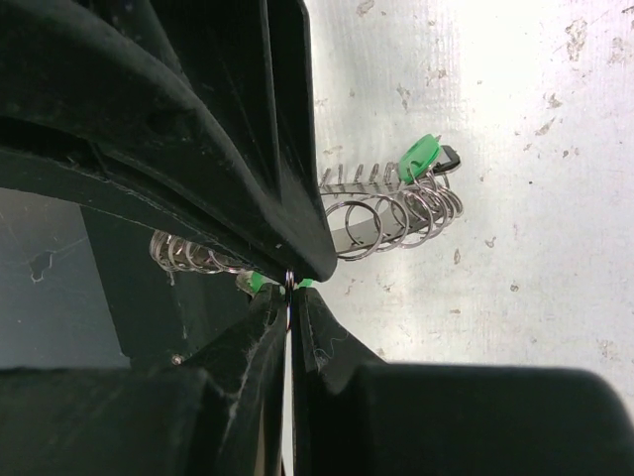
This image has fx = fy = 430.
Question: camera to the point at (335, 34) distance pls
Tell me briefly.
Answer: Estimated at 27.4 cm.

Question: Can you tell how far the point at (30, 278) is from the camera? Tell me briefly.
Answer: Depth: 38.3 cm.

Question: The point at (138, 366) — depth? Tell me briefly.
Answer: Maybe 39.2 cm.

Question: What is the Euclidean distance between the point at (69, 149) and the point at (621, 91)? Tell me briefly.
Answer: I'd say 29.6 cm.

